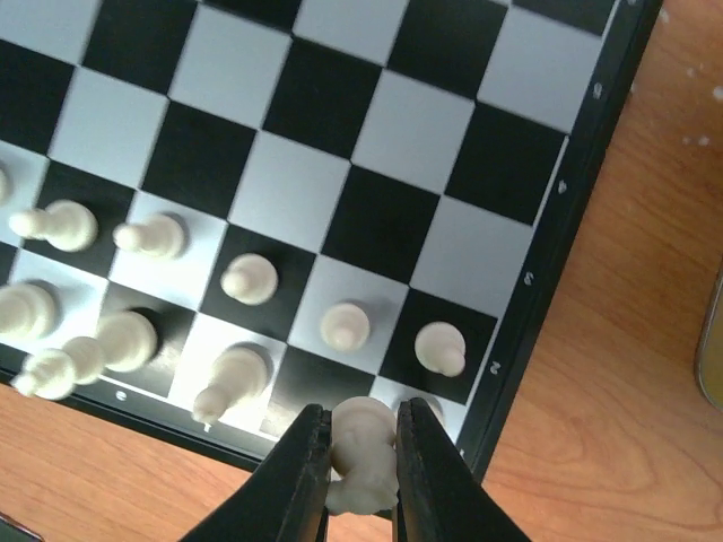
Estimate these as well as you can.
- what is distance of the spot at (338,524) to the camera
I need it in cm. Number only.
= 16.5
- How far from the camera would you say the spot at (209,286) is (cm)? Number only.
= 14.5
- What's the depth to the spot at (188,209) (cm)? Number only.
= 14.4
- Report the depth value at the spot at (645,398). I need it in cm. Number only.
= 16.2
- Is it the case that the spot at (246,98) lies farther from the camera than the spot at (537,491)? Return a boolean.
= false
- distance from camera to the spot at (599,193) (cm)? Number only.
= 15.8
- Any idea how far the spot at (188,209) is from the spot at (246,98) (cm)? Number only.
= 4.1
